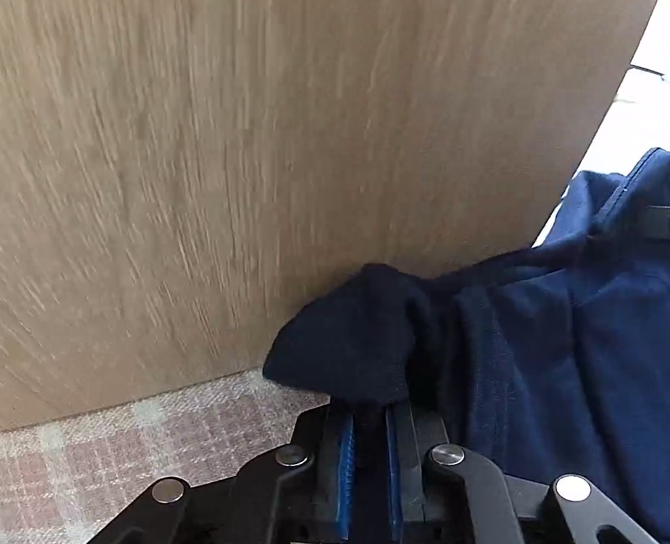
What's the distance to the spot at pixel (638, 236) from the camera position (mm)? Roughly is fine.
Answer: approx. 143 millimetres
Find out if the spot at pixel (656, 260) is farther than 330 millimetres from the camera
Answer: no
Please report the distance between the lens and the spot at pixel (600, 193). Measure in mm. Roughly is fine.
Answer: approx. 151 millimetres
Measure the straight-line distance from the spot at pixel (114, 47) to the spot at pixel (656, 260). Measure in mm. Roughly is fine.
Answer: approx. 202 millimetres
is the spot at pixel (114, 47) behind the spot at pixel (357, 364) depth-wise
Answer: no
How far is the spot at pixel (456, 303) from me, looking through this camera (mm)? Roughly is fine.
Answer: approx. 115 millimetres
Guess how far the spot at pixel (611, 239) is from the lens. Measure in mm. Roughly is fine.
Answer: approx. 139 millimetres
